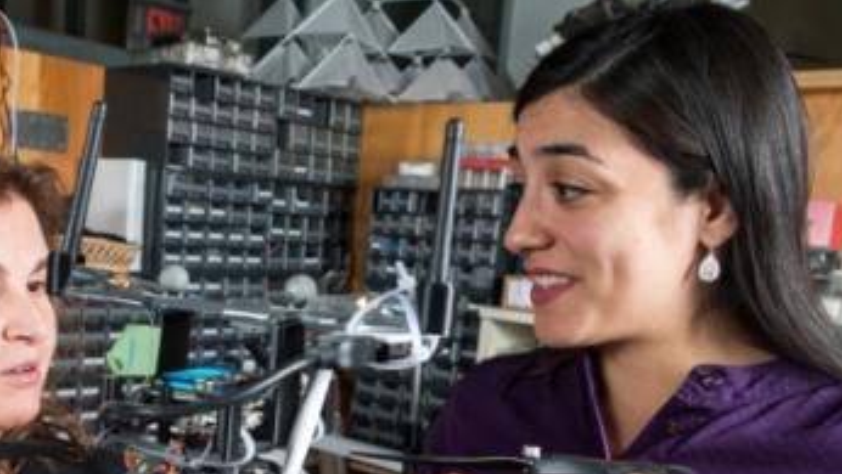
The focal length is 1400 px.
How wide is the antenna rod near (76, 205) from the gripper's point of view?
About 9mm.
What size is the antenna rod near (76, 205) along its longest edge?
About 104mm.
How far back from the lens is the antenna rod near (76, 205)?
About 736mm.
